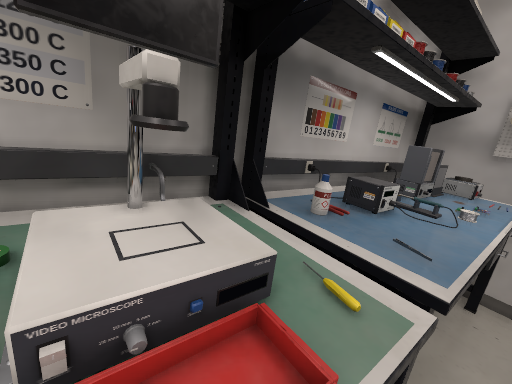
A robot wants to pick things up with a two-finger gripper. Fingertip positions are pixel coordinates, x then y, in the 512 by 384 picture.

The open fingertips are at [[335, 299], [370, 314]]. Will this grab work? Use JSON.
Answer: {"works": false, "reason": "slips"}

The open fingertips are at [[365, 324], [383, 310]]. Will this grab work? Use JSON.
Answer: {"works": false, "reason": "misses"}

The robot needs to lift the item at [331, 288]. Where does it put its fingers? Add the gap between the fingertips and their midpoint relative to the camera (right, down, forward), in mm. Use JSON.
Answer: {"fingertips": [[330, 302], [369, 305]], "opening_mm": 71, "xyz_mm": [166, 198, 424]}

